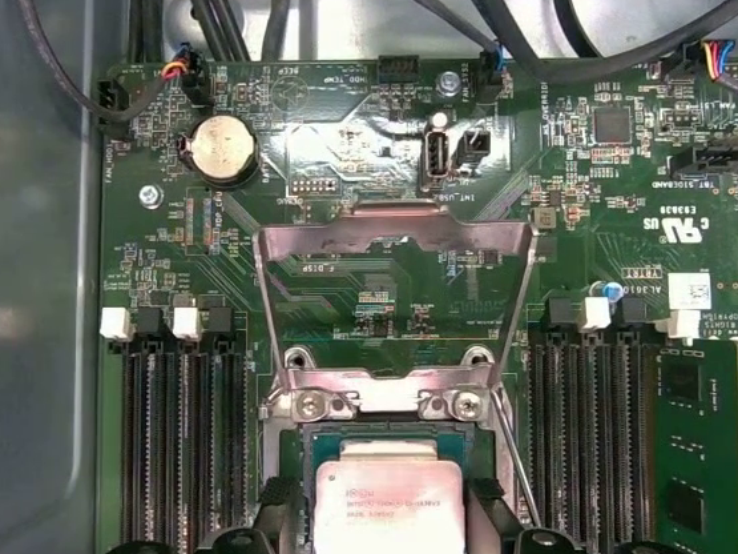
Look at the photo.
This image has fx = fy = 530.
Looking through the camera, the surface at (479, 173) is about 16.8 centimetres away.
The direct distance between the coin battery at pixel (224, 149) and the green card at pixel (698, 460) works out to 15.9 centimetres.
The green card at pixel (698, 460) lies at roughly 13.9 centimetres from the camera.
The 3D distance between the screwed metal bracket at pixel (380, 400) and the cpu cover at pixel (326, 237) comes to 5.2 centimetres.
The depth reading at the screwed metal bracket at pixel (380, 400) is 15.6 centimetres.
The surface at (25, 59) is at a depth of 13.2 centimetres.
